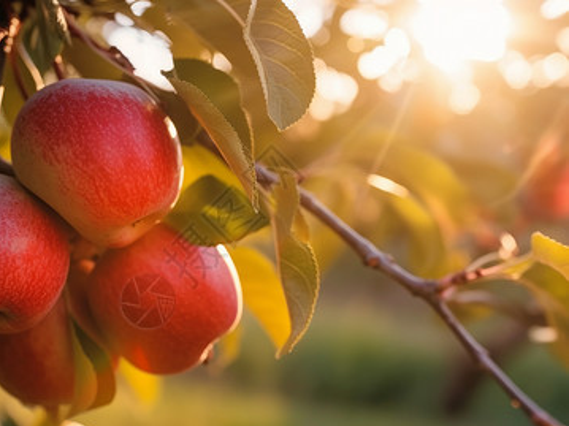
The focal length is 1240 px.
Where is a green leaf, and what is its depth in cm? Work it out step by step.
Position in the image: (294, 258)
Edge pixels: (284, 173), (292, 349)
Size in pixels = √((292 - 284)² + (349 - 173)²) = 176 px
Physical size ≈ 7.9 cm
Depth = focal length × physical size / size in pixels = 1240 × 7.9 / 176 = 55.7 cm
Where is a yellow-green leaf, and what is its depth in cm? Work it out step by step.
Position in the image: (219, 127)
Edge pixels: (176, 70), (255, 205)
Size in pixels = √((255 - 176)² + (205 - 70)²) = 156 px
Physical size ≈ 6.4 cm
Depth = focal length × physical size / size in pixels = 1240 × 6.4 / 156 = 50.9 cm
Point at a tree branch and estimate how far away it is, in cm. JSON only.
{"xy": [423, 293], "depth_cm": 64.4}
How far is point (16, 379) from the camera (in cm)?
59.8
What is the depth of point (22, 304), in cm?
53.5
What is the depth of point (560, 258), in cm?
61.6
